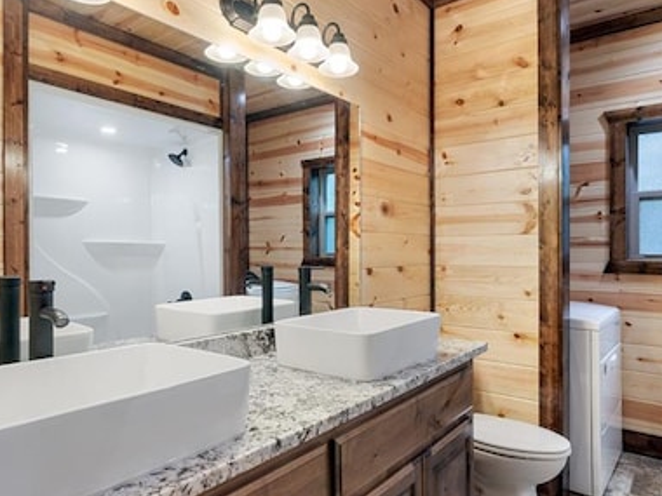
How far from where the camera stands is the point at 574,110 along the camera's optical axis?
3091 mm

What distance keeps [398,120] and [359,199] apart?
524mm

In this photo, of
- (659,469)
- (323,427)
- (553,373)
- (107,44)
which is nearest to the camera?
(323,427)

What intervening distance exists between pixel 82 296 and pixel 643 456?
124 inches

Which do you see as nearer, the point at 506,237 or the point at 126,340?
the point at 126,340

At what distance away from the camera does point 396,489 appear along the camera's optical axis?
4.17 ft

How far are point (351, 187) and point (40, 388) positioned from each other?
1.41m

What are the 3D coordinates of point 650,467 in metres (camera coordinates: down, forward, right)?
(1.22, 2.74, 1.77)

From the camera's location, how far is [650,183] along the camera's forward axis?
9.69 ft

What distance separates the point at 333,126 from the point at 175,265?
3.11 ft

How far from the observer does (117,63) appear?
1293 mm

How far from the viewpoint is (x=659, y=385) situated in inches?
112

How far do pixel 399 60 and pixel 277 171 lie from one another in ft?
3.37

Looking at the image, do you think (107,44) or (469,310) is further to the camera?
(469,310)

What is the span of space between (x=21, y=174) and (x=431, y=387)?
1212mm

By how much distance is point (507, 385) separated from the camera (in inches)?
92.7

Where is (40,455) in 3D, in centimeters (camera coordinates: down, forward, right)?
(27, 62, -38)

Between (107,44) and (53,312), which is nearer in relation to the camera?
(53,312)

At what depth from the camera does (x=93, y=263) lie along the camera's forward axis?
1213mm

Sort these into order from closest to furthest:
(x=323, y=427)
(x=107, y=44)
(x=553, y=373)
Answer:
1. (x=323, y=427)
2. (x=107, y=44)
3. (x=553, y=373)

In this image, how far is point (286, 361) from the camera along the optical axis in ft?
4.73

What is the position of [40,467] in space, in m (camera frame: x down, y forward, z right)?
(0.29, 0.62, -0.38)

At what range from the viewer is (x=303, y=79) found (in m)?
1.84
